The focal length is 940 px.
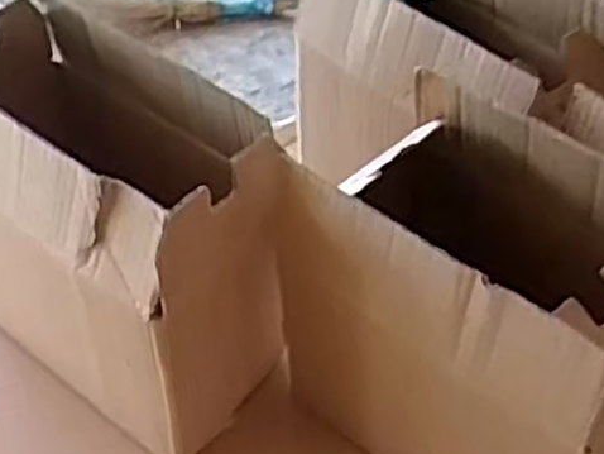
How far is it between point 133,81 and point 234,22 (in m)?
1.919

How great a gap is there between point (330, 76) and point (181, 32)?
5.959ft

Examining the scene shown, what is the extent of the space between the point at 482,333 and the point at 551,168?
12.4 cm

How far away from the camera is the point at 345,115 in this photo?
0.737 metres

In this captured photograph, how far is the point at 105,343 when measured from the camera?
582 millimetres

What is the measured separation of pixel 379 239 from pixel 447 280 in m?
0.046

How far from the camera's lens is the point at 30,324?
0.665 m

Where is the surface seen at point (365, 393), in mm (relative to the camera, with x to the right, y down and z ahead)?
(42, 109, 614)

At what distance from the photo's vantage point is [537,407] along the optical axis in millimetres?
477

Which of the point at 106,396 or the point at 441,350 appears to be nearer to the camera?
the point at 441,350

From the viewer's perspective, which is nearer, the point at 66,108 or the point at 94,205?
the point at 94,205

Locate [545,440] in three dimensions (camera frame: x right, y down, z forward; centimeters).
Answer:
(12.7, 11.1, 48.7)

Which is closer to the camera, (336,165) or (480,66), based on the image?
(480,66)

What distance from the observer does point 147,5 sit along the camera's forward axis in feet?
8.013

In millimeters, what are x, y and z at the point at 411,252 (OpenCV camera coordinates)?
(57, 13, 493)

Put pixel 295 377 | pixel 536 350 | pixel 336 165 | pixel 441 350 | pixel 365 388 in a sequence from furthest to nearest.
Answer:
pixel 336 165 > pixel 295 377 > pixel 365 388 > pixel 441 350 > pixel 536 350

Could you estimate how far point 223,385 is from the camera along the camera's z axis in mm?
657

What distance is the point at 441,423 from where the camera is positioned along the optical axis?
1.841 ft

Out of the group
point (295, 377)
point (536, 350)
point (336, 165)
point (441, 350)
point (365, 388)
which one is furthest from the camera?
point (336, 165)

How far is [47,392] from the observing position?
26.56 inches

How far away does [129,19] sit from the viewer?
243.9 centimetres

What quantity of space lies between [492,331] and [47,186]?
0.266 m

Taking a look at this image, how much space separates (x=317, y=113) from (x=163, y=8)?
178.9 cm
